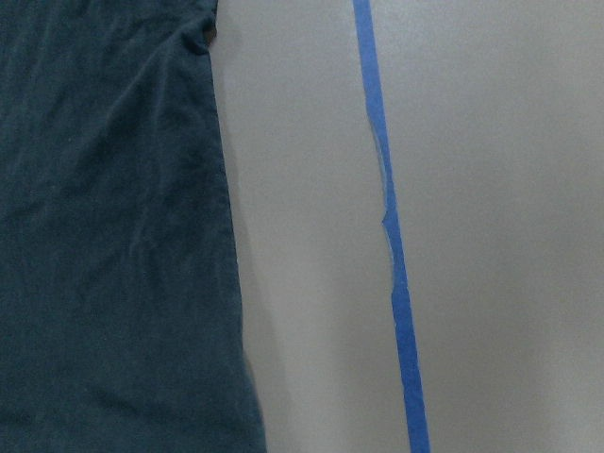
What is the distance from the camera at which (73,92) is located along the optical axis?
279 millimetres

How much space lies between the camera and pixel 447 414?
0.222 m

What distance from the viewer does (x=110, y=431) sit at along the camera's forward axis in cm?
24.1

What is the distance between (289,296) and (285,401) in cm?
5.6

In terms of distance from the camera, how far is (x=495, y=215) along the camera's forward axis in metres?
0.232

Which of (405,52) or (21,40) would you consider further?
(21,40)

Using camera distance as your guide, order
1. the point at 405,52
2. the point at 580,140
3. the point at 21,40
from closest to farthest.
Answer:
1. the point at 580,140
2. the point at 405,52
3. the point at 21,40

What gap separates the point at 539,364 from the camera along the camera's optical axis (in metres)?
0.219

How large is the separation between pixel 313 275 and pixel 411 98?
11.5 cm

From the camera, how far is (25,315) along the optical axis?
261mm

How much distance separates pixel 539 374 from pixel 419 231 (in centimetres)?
9.2

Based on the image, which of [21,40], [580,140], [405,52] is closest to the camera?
[580,140]

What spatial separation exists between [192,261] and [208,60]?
4.86 inches

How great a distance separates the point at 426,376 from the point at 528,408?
5.1 cm

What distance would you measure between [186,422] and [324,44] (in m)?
0.228

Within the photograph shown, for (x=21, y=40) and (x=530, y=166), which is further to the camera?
(x=21, y=40)

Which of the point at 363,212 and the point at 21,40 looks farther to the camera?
the point at 21,40

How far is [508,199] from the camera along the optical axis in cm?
23.3

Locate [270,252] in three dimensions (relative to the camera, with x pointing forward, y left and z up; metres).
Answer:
(0.247, 0.019, -0.016)

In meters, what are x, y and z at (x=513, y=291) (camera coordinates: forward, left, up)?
(0.226, -0.109, -0.034)

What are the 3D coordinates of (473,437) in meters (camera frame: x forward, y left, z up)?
(0.219, -0.085, -0.107)

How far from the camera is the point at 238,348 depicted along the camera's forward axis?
23.7 cm

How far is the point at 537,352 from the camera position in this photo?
220mm
